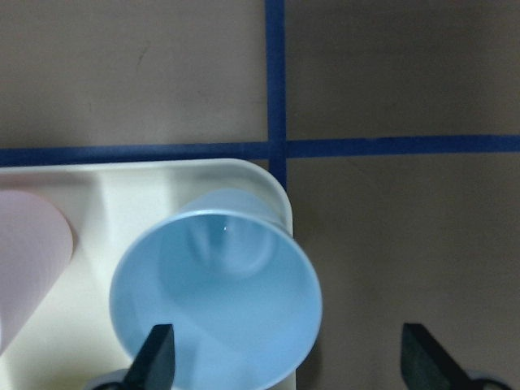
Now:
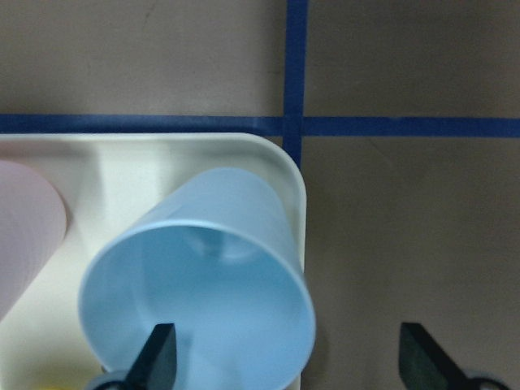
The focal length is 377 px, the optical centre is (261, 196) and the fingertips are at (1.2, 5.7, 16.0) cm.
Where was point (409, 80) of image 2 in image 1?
[383, 104]
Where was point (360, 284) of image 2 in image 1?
[351, 292]
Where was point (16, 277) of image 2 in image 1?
[28, 295]
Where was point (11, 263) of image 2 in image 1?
[23, 284]
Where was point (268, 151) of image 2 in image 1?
[255, 173]
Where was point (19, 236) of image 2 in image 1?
[29, 259]
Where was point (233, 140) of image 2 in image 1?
[222, 164]
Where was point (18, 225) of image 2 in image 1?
[29, 249]
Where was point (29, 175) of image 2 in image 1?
[38, 202]
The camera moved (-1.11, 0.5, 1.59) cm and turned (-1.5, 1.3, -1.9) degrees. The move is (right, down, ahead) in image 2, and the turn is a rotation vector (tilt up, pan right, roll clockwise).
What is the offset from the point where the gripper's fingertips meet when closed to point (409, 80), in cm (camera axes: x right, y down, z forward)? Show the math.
Match in image 1: (383, 104)
Lens distortion: small
Without the rotation = (383, 104) rotated by (1.5, -1.3, 1.9) degrees = (378, 98)
Parallax in x = 378 - 409 = -31 px
Pixels from centre = 378 - 261 = 117 px
Depth = (focal length · move right - pixels from centre · move ahead) / parallax = (377 · (-1.11) - 117 · 1.59) / (-31) = (-418.47 - 186.03) / (-31) = -604.5 / (-31) = 19.5 cm
Right of the camera = (x - centre x) · depth / focal length = (409 - 261) · 19.5 / 377 = 7.7 cm
Down from the camera = (y - centre y) · depth / focal length = (80 - 196) · 19.5 / 377 = -6.0 cm
Offset = (right, down, depth) - fingertips = (7.7, -6.0, 19.5) - (1.2, 5.7, 16.0) = (6.5, -11.7, 3.5) cm
Between the fingers? no
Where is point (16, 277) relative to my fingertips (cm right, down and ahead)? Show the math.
Match in image 1: (28, 295)
Lens distortion: small
Without the rotation = (28, 295) rotated by (1.5, -1.3, 1.9) degrees = (14, 278)
Parallax in x = 14 - 16 = -2 px, too small to triangulate
Estimated depth ≈ 14.7 cm
Right of the camera = (x - centre x) · depth / focal length = (16 - 261) · 14.7 / 377 = -9.6 cm
Down from the camera = (y - centre y) · depth / focal length = (277 - 196) · 14.7 / 377 = 3.2 cm
Offset = (right, down, depth) - fingertips = (-9.6, 3.2, 14.7) - (1.2, 5.7, 16.0) = (-10.8, -2.5, -1.3) cm
Between the fingers? no
